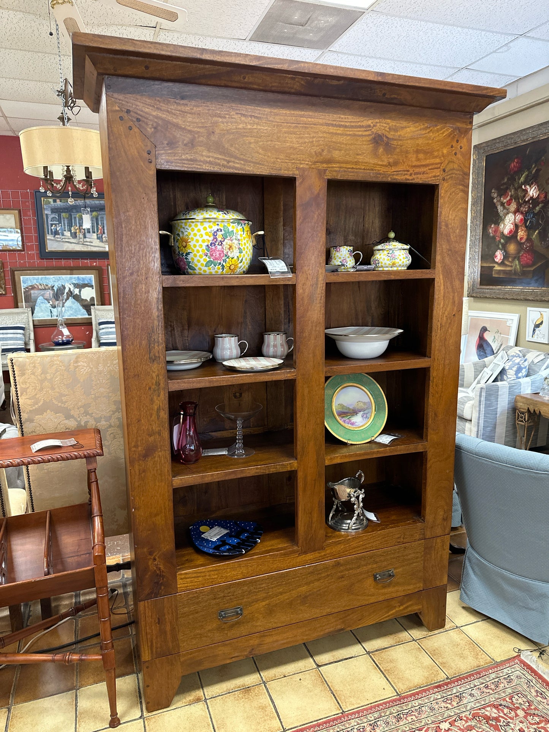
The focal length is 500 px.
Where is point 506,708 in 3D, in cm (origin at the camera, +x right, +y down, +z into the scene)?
(75, 111, 163)

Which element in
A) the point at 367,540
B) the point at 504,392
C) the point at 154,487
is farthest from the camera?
the point at 504,392

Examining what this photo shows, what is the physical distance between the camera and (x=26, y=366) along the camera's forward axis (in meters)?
1.99

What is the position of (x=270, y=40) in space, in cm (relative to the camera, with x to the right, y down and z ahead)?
(-3, -204, 315)

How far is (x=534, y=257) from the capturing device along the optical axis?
4.03 meters

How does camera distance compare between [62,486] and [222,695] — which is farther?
[62,486]

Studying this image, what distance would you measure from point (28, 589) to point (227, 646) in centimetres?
68

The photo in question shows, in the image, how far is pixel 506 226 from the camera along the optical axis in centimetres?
433

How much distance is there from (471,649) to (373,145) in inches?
72.9

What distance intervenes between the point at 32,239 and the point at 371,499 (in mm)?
5170

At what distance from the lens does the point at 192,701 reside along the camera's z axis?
5.57 ft

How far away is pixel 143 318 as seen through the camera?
1472mm

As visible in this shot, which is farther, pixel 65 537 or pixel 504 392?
pixel 504 392

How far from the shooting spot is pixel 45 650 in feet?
6.35

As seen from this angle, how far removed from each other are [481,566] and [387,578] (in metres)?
0.41

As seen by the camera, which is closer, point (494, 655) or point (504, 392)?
point (494, 655)

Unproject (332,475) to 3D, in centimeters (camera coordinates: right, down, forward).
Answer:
(25, 47, 218)

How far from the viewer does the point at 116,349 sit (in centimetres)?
202

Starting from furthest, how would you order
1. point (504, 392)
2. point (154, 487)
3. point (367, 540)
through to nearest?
1. point (504, 392)
2. point (367, 540)
3. point (154, 487)

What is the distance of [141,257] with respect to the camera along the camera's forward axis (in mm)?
1438

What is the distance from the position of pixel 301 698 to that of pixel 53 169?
10.7 feet

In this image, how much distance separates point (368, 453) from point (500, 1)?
101 inches

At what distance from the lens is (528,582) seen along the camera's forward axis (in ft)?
6.06
